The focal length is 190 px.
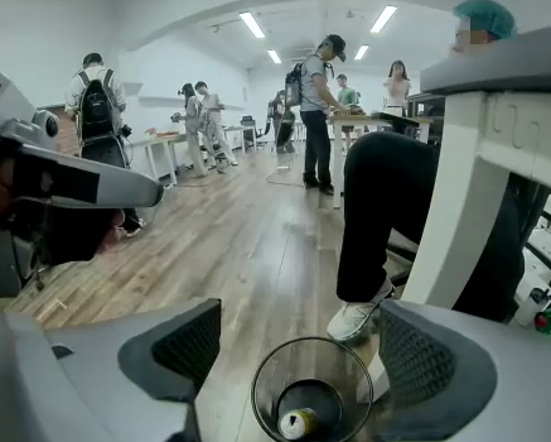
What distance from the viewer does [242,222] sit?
1.500m

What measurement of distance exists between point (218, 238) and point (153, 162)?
1.646 m

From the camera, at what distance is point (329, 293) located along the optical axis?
2.637 feet

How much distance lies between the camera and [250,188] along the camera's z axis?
2.250 metres

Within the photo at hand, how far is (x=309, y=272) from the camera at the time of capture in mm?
940

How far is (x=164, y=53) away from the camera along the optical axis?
244.4 cm

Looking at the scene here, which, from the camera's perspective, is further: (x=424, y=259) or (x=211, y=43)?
(x=211, y=43)

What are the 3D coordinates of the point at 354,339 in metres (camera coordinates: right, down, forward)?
(0.276, 0.431, 0.598)

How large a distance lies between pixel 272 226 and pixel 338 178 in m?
0.630

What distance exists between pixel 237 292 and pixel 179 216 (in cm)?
118.8

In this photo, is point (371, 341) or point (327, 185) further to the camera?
point (327, 185)

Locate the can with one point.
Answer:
(296, 423)

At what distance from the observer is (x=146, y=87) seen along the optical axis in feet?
7.746

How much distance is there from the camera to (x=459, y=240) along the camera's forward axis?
5.18 inches

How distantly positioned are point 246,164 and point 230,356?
3411mm

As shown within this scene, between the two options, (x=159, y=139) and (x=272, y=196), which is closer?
(x=272, y=196)

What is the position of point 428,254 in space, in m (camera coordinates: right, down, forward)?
(0.175, 0.042, 0.180)

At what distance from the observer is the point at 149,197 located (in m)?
0.132

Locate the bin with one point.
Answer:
[264,387]
